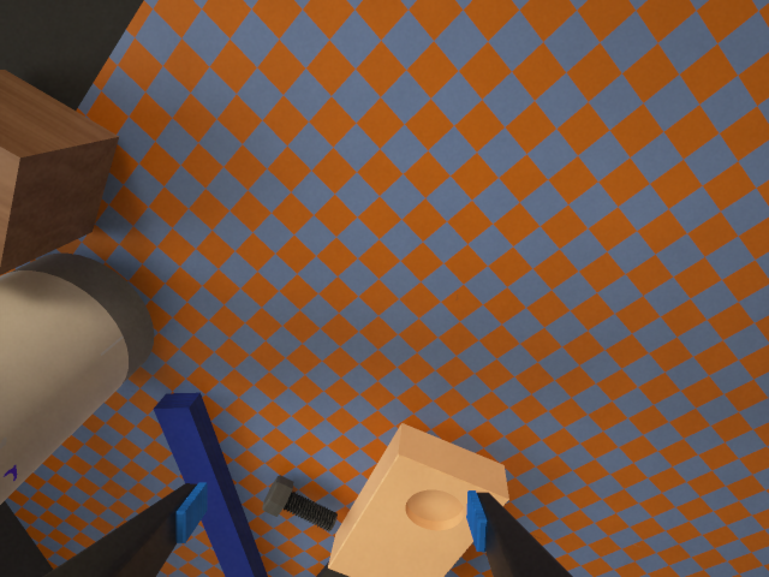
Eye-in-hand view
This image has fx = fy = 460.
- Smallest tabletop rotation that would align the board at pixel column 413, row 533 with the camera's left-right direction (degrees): 67
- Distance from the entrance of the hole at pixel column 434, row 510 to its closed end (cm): 0.4
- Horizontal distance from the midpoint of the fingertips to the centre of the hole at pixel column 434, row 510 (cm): 4.8
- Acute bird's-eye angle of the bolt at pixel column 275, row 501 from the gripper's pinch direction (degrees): 28
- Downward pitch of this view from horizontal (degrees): 63
